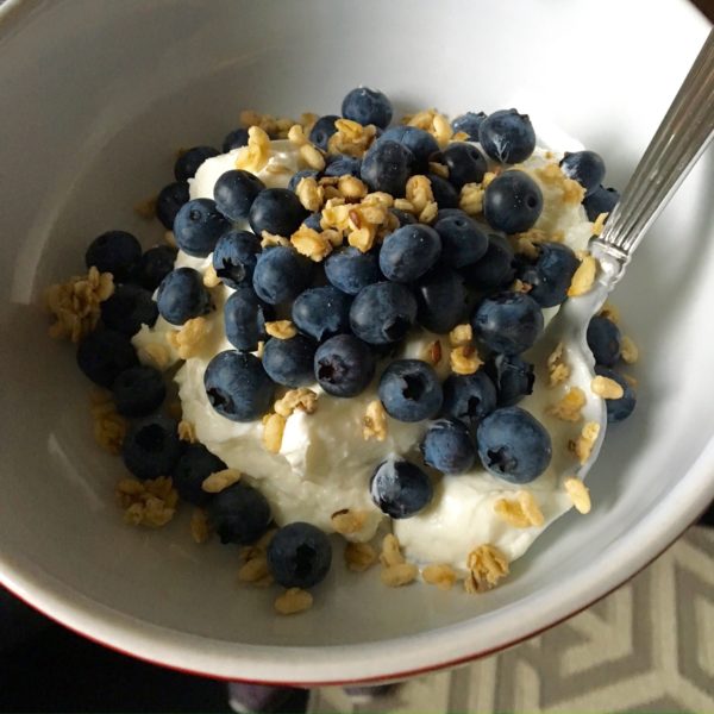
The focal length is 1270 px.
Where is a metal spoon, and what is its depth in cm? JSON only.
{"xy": [638, 219], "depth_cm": 26.8}
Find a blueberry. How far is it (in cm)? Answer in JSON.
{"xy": [513, 445], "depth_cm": 24.8}
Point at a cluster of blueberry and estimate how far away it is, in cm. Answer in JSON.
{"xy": [349, 317], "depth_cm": 25.4}
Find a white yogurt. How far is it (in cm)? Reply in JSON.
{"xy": [337, 438], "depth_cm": 25.6}
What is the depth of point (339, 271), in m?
0.25
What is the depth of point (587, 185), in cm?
28.7
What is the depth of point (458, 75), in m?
0.32
